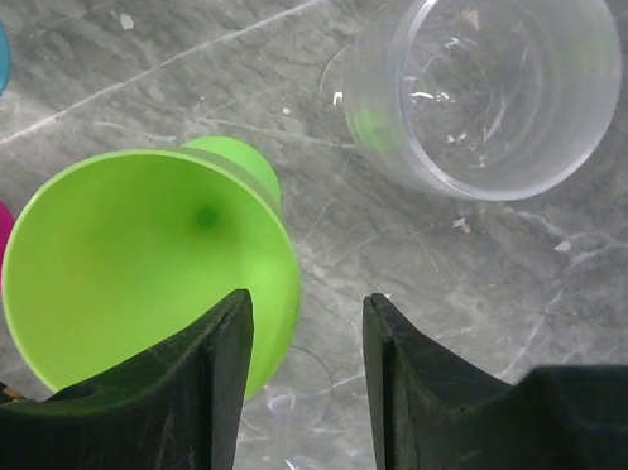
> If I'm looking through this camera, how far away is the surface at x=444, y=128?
299 mm
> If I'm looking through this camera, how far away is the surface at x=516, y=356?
343 mm
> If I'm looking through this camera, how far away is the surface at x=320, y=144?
297 mm
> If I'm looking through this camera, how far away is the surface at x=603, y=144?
308 mm
